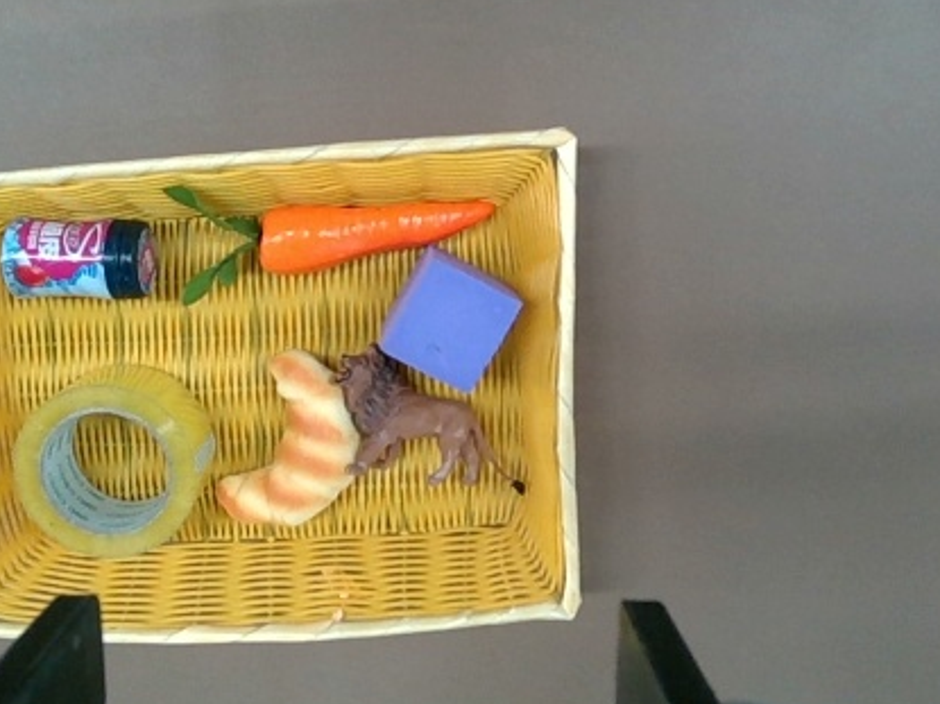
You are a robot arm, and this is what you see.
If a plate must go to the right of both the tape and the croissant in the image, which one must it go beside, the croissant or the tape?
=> the croissant
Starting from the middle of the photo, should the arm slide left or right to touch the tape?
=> left
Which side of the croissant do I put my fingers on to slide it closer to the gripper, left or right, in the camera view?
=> left
